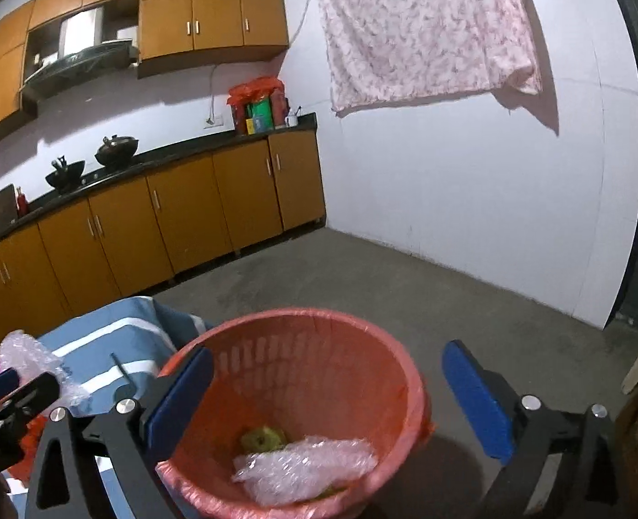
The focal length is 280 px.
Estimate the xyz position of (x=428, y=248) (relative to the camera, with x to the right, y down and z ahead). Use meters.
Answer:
(0.578, -0.060, 1.416)

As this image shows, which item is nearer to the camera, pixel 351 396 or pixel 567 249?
pixel 351 396

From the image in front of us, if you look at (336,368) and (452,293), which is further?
(452,293)

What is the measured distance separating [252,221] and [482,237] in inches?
53.17

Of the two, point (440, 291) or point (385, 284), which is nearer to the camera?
point (440, 291)

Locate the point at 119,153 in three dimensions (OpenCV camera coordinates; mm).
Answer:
(-1221, -647, 1319)

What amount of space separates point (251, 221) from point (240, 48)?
129.1 cm

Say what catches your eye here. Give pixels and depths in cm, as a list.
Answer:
- bubble wrap sheet [305,469]: 28.6 cm
- red basket [293,407]: 40.1 cm

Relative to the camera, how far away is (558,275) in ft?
2.749

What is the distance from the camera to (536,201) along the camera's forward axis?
84.0 cm

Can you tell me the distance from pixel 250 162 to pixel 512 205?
1.457m

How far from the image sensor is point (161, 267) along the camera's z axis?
151.1cm

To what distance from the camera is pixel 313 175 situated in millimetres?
1941

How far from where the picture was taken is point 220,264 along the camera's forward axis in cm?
180.0

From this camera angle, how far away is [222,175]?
1.581 meters

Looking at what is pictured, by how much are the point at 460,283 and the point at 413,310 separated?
313 millimetres

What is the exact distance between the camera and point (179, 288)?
1.572 metres

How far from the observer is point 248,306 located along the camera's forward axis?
1312 millimetres
